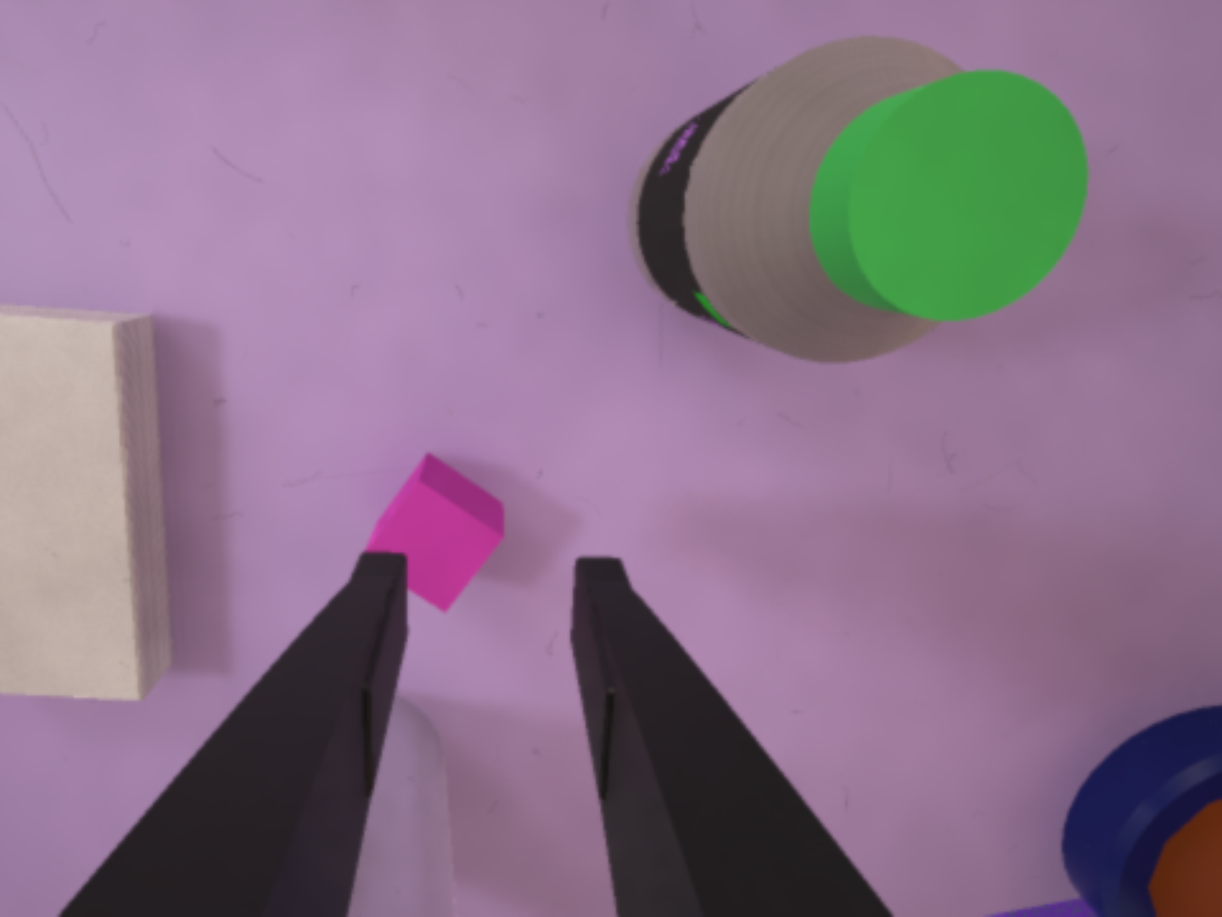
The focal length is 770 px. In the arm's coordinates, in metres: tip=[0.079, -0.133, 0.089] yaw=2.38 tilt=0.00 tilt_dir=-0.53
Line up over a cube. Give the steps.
Cube: at (439, 531)
Going straight down, the gripper lands at: (493, 475)
Offset right in the picture: about -0.013 m
Offset up in the picture: about -0.007 m
Picture right, in the arm's axes = (cos(yaw), sin(yaw)) = (cos(2.38), sin(2.38)) = (-0.724, 0.690)
Picture up, in the arm's axes = (-sin(yaw), cos(yaw)) = (-0.690, -0.724)
Move = offset right * picture right + offset up * picture up = -0.013 * (-0.724, 0.690) + (-0.007) * (-0.690, -0.724) = (0.014, -0.004) m
New position = tip + move = (0.079, -0.133) + (0.014, -0.004) = (0.093, -0.137) m
Distance to move = sqrt(0.014^2 + (-0.004)^2) = 0.015 m
Already lined up (within 0.02 m)? 0.015 < 0.02, so yes
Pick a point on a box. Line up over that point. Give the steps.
Box: at (34, 495)
Going straight down, the gripper lands at: (493, 475)
Offset right in the picture: about -0.115 m
Offset up in the picture: about -0.001 m
Picture right, in the arm's axes = (cos(yaw), sin(yaw)) = (cos(2.38), sin(2.38)) = (-0.724, 0.690)
Picture up, in the arm's axes = (-sin(yaw), cos(yaw)) = (-0.690, -0.724)
Move = offset right * picture right + offset up * picture up = -0.115 * (-0.724, 0.690) + (-0.001) * (-0.690, -0.724) = (0.084, -0.079) m
New position = tip + move = (0.079, -0.133) + (0.084, -0.079) = (0.163, -0.212) m
Distance to move = sqrt(0.084^2 + (-0.079)^2) = 0.115 m
Already lined up (within 0.02 m)? 0.115 >= 0.02, so no
